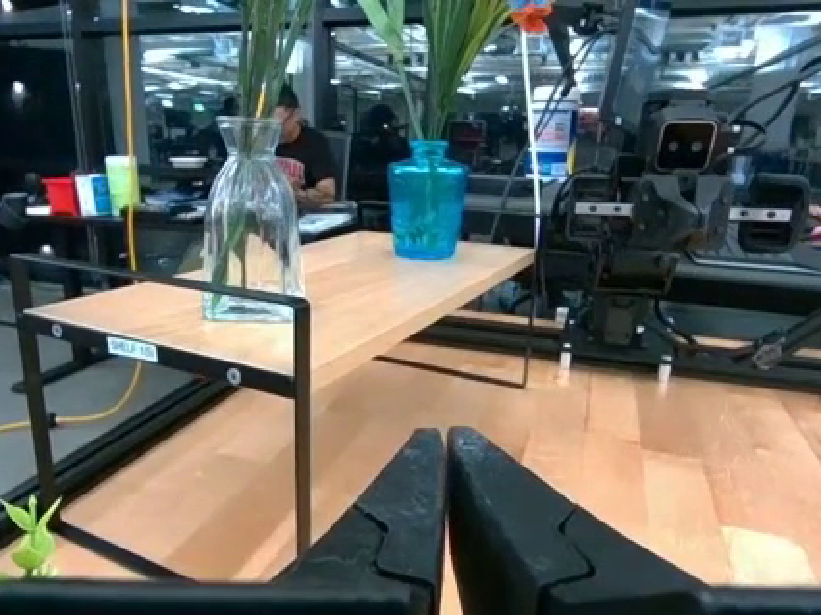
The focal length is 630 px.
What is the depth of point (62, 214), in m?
2.310
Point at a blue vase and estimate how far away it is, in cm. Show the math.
Location: (426, 176)
Endpoints: (392, 200), (463, 200)
Span in the image = 463 − 392 = 71 px
True span ≈ 6.2 cm
Depth = focal length × true span ÷ span in the image = 630 × 6.2 ÷ 71 = 55.0 cm
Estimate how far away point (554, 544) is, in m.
0.066
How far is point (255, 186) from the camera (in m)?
0.343
